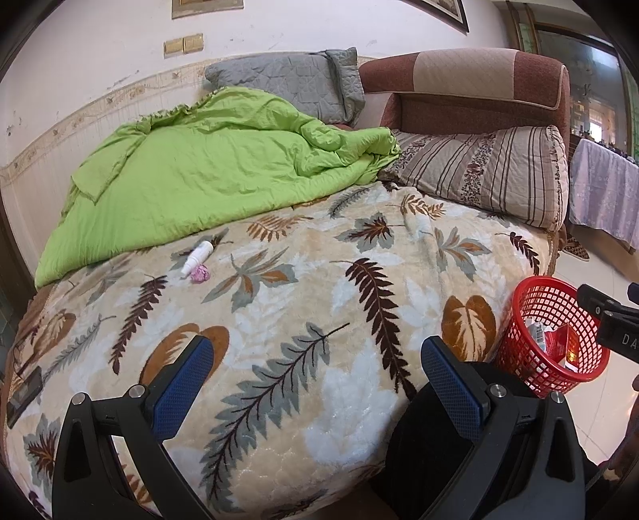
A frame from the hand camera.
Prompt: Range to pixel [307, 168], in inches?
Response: 29 inches.

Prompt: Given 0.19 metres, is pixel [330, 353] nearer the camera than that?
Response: Nope.

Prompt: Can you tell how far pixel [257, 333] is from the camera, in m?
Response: 0.28 metres.

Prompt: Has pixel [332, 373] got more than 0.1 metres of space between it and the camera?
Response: Yep.

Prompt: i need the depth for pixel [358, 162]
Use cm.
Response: 73 centimetres.

